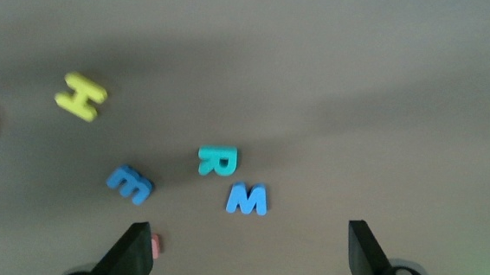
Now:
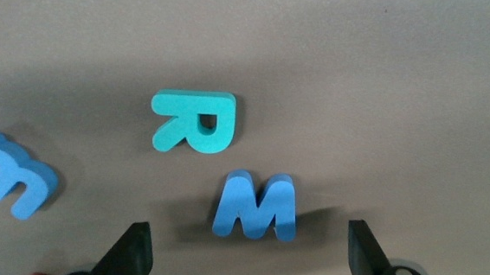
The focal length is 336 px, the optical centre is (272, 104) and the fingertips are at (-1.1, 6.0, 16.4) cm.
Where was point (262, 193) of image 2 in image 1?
[250, 193]
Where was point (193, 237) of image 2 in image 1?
[216, 213]
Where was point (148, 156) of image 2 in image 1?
[196, 176]
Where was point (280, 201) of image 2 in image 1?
[258, 196]
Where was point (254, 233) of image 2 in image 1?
[246, 211]
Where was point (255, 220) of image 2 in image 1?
[247, 205]
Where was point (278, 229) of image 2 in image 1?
[258, 209]
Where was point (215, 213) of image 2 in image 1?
[227, 201]
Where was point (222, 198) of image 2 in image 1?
[230, 195]
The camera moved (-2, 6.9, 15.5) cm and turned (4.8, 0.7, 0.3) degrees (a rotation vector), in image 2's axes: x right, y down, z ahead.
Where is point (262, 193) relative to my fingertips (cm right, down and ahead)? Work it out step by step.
Match in image 1: (250, 193)
Lens distortion: small
Without the rotation = (250, 193) rotated by (-4.8, -0.7, -0.3) degrees = (246, 224)
Parallax in y = 224 - 193 = 31 px
Pixels from centre = 224 - 104 = 120 px
Depth = (focal length * move down - pixels from centre * move ahead) / parallax = (336 * 6.9 - 120 * 15.5) / 31 = (2318.4 - 1860) / 31 = 458.4 / 31 = 14.8 cm
Right of the camera = (x - centre x) * depth / focal length = (262 - 272) * 14.8 / 336 = -0.4 cm
Down from the camera = (y - centre y) * depth / focal length = (193 - 104) * 14.8 / 336 = 3.9 cm
From the fingertips = (right, down, depth) - fingertips = (-0.4, 3.9, 14.8) - (-1.1, 6.0, 16.4) = (0.7, -2.1, -1.6) cm
Would closing now pinch that exact spot? no
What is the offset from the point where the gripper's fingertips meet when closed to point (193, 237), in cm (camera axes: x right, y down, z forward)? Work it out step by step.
Match in image 1: (216, 213)
Lens distortion: small
Without the rotation = (216, 213) rotated by (-4.8, -0.7, -0.3) degrees = (211, 246)
Parallax in x = 211 - 193 = 18 px
Pixels from centre = 211 - 272 = -61 px
Depth = (focal length * move right - pixels from centre * move ahead) / parallax = (336 * (-2) - (-61) * 15.5) / 18 = (-672 - (-945.5)) / 18 = 273.5 / 18 = 15.2 cm
Right of the camera = (x - centre x) * depth / focal length = (193 - 272) * 15.2 / 336 = -3.6 cm
Down from the camera = (y - centre y) * depth / focal length = (237 - 104) * 15.2 / 336 = 6.0 cm
From the fingertips = (right, down, depth) - fingertips = (-3.6, 6.0, 15.2) - (-1.1, 6.0, 16.4) = (-2.5, 0.0, -1.2) cm
Would closing now pinch that exact spot? maybe
